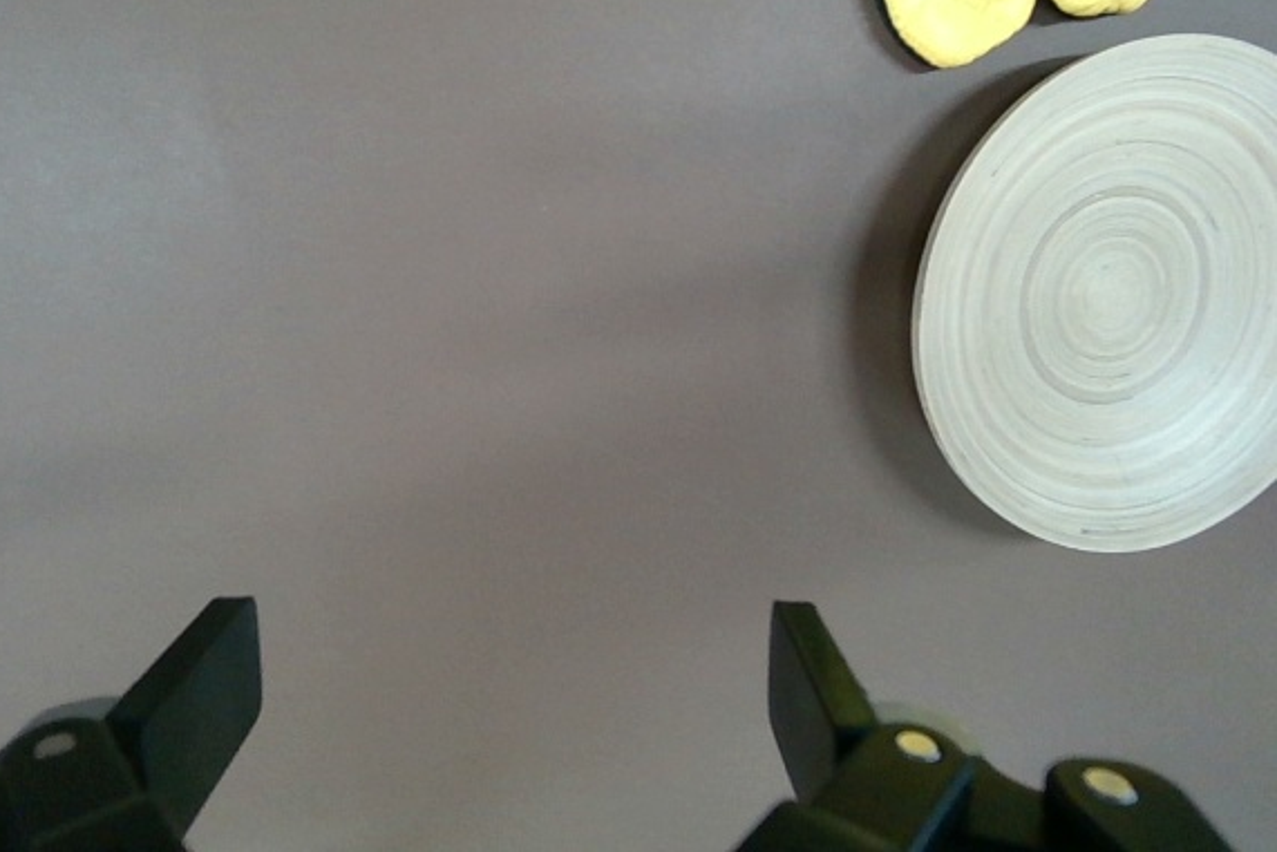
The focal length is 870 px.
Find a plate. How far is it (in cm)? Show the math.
Location: (1094, 298)
Edge pixels: (1094, 57), (1094, 548)
Size in the image = 548 - 57 = 491 px
Actual size ≈ 28.7 cm
Distance from the camera = focal length * actual size / size in the image = 870 * 28.7 / 491 = 50.9 cm
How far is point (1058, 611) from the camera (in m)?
0.58
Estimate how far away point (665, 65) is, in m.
0.46
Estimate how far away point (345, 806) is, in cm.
50.9
